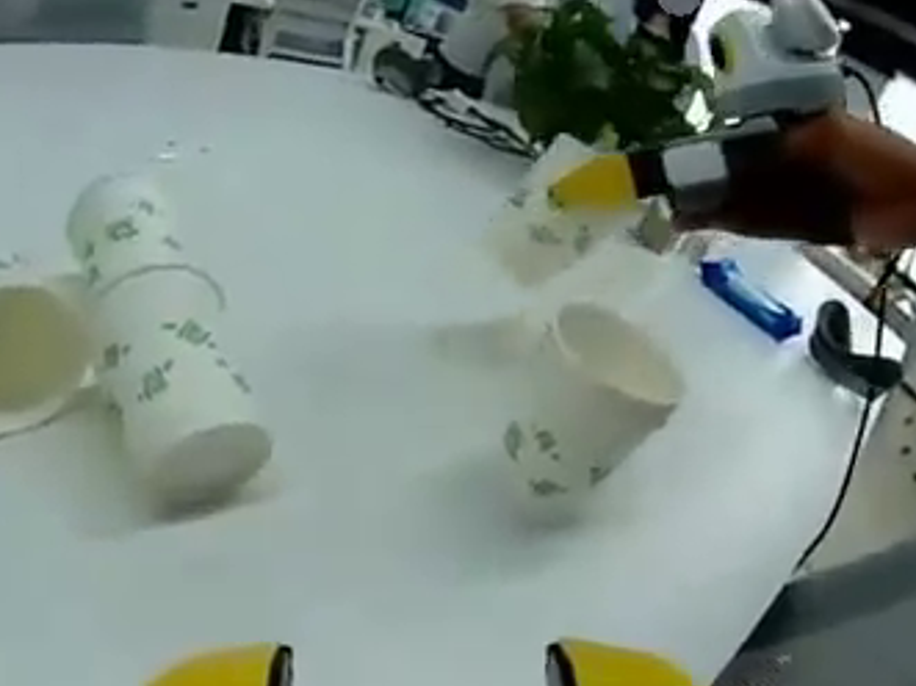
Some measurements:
1. Tell me how wide the paper cup seen at (560, 424) is. Give it in cm.
6.4
2. Tell me the distance from the viewpoint to the paper cup seen at (560, 424). Give it in cm.
25.6
